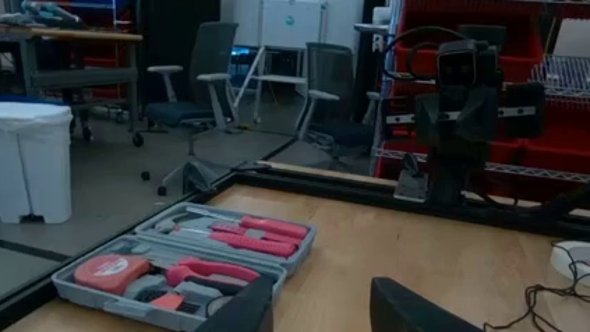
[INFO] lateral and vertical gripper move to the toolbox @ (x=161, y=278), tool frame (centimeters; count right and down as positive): -13.6, 15.1
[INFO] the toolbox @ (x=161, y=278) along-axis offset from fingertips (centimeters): 30.6
